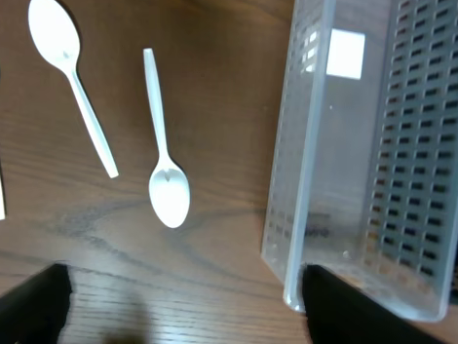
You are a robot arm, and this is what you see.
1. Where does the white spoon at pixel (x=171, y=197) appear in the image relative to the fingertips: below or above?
Above
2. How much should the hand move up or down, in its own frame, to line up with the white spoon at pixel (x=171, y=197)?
Down by 8.4 centimeters
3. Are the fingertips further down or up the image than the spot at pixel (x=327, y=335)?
Up
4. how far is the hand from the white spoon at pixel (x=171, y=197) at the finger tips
Roughly 20.6 centimeters
